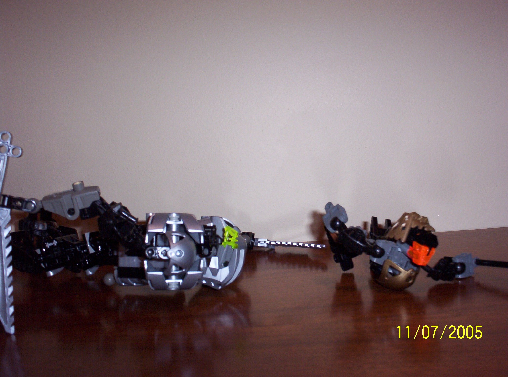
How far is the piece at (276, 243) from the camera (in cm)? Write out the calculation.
Opposite edges: (253, 241), (323, 248)
True size ~ 7.2 cm
Size in pixels = sqrt((323 - 253)**2 + (248 - 241)**2) = 70 px
Focal length ~ 530 px
Distance from the camera = focal length * true size / size in pixels = 530 * 7.2 / 70 = 54.5 cm
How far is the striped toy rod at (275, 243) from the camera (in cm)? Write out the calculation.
Opposite edges: (254, 240), (325, 247)
True size ~ 7.4 cm
Size in pixels = sqrt((325 - 254)**2 + (247 - 240)**2) = 71 px
Distance from the camera = focal length * true size / size in pixels = 530 * 7.4 / 71 = 55.2 cm
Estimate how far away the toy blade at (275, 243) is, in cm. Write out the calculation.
Opposite edges: (254, 241), (324, 247)
True size ~ 7.3 cm
Size in pixels = sqrt((324 - 254)**2 + (247 - 241)**2) = 70 px
Distance from the camera = focal length * true size / size in pixels = 530 * 7.3 / 70 = 55.3 cm
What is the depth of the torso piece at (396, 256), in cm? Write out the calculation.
Opposite edges: (369, 258), (417, 267)
True size ~ 3.8 cm
Size in pixels = sqrt((417 - 369)**2 + (267 - 258)**2) = 49 px
Distance from the camera = focal length * true size / size in pixels = 530 * 3.8 / 49 = 41.1 cm
